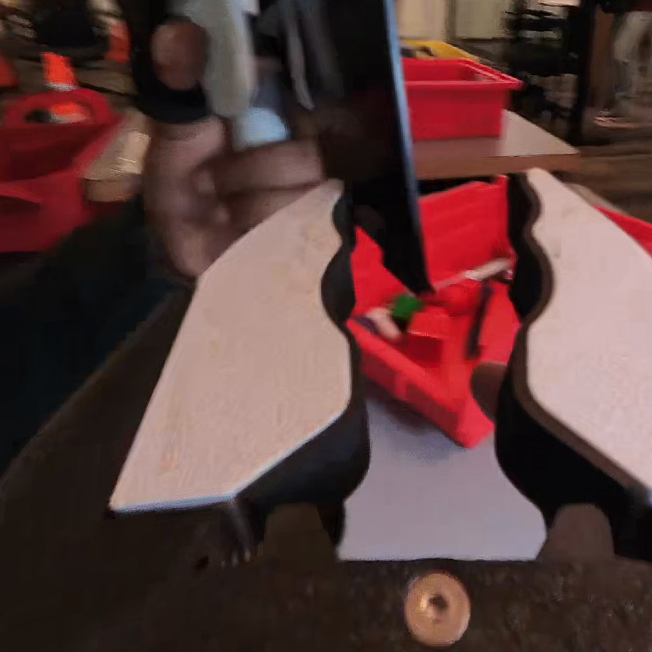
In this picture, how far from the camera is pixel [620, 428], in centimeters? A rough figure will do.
Estimated at 7 cm.
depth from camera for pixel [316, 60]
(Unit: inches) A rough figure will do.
I'd estimate 5 in.
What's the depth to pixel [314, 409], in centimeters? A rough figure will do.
8 cm, roughly.
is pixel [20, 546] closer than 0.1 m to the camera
Yes
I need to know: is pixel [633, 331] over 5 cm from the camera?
Yes
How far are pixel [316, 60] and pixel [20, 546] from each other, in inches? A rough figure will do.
Approximately 5 in.
